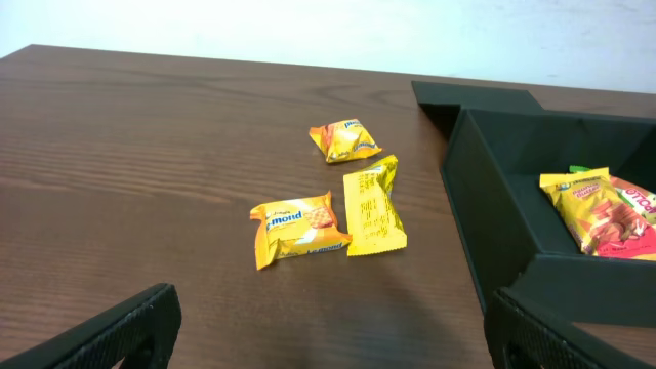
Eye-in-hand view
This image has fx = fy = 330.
Prompt: Which would the camera see as farther away: point column 479, row 76 or point column 194, row 229? Answer in a sentence.
Response: Point column 479, row 76 is further.

Prompt: Which would the camera see as farther away: point column 475, row 254 or point column 582, row 159? Answer in a sentence.
Response: Point column 582, row 159 is further.

Prompt: Which would the camera see as farther away: point column 58, row 327 or point column 567, row 140? Answer in a sentence.
Response: Point column 567, row 140 is further.

Prompt: Camera-to-point column 198, row 25 range? A rough figure will do. Answer in a sentence.
Response: The depth is 57 centimetres.

